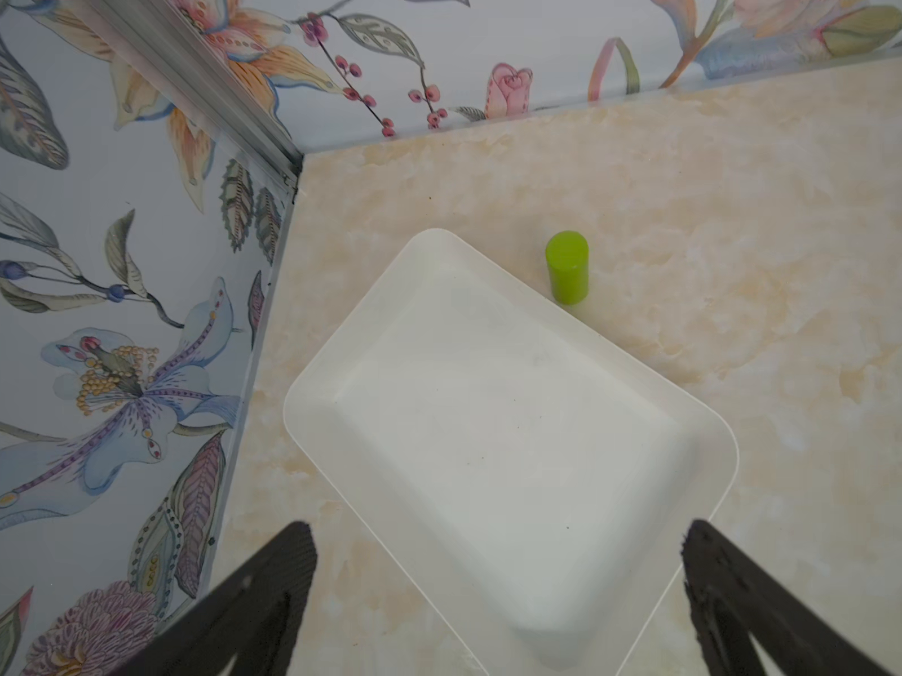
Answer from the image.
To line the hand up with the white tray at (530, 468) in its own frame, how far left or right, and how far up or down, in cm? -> Right 2.1 centimeters, down 12.0 centimeters
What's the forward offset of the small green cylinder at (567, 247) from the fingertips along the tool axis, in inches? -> Roughly 7.6 inches
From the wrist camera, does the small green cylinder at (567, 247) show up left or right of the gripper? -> Right
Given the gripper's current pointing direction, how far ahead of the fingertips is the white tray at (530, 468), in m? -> Roughly 0.140 meters
